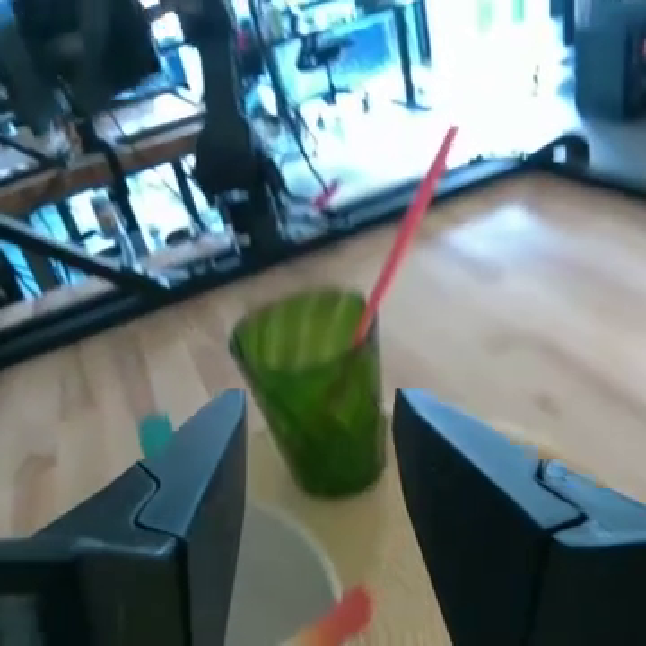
<question>From the camera's view, if a tape measure were pulled out from the gripper to reach the red straw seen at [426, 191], which way would it extend, left or right?</question>
<answer>right</answer>
<question>Turned a quarter turn counterclockwise, would the red straw sit above the cup in the picture?</question>
<answer>yes</answer>
